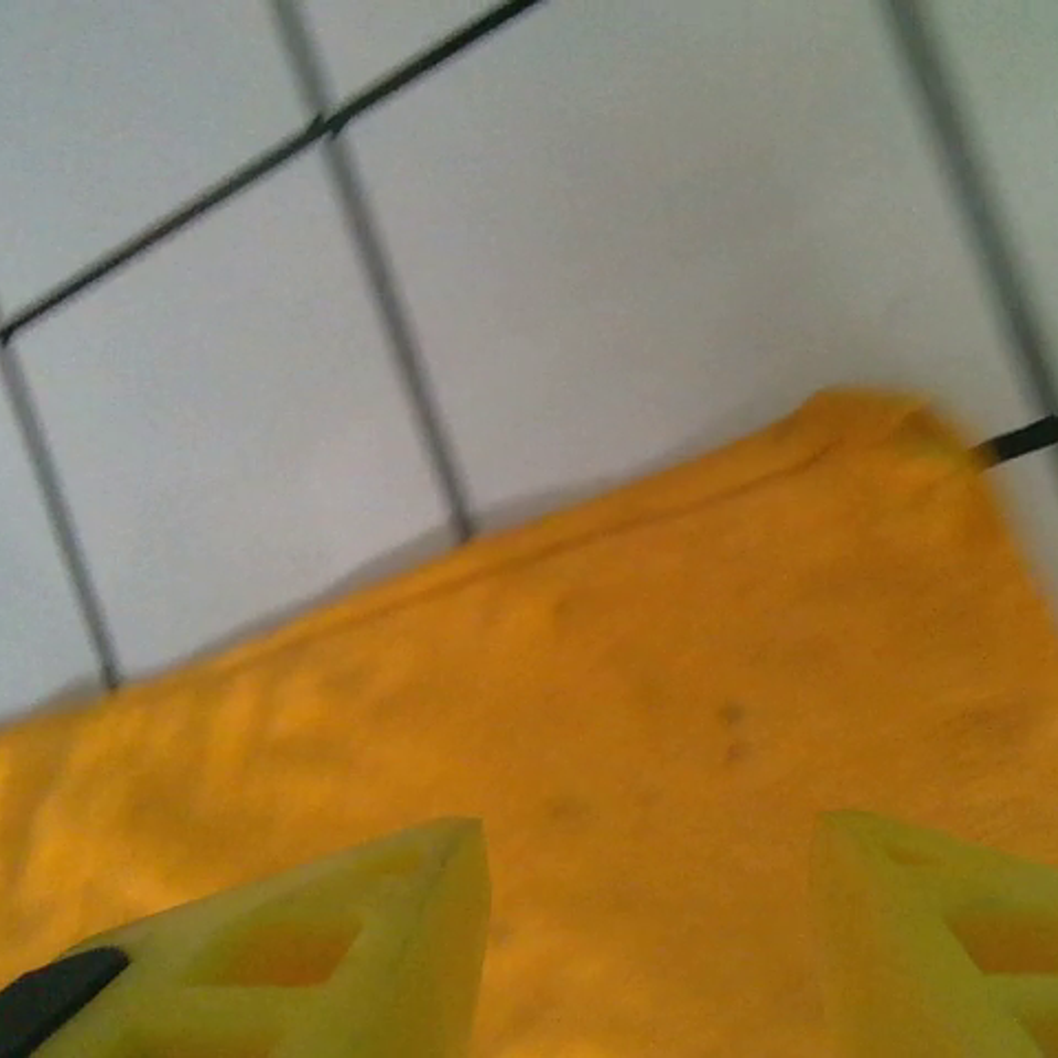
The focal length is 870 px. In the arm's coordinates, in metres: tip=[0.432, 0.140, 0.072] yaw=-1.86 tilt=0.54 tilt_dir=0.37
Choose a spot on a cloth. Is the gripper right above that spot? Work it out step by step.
Cloth: pixel (794, 627)
Going straight down, the gripper lands at: (762, 727)
Gap right in the image ≈ 0.005 m
Gap up in the image ≈ 0.017 m
Image right, in the arm's axes = (cos(yaw), sin(yaw)) = (cos(-1.86), sin(-1.86)) = (-0.285, -0.958)
Image up, in the arm's axes = (-sin(yaw), cos(yaw)) = (0.958, -0.285)
Move = gap right × image right + gap up × image up = 0.005 × (-0.285, -0.958) + 0.017 × (0.958, -0.285) = (0.015, -0.010) m
Target = tip + move = (0.432, 0.140) + (0.015, -0.010) = (0.447, 0.130) m
Length of the move = √(0.015² + (-0.010)²) = 0.018 m
Lined up (within 0.02 m)? 0.018 < 0.02, so yes
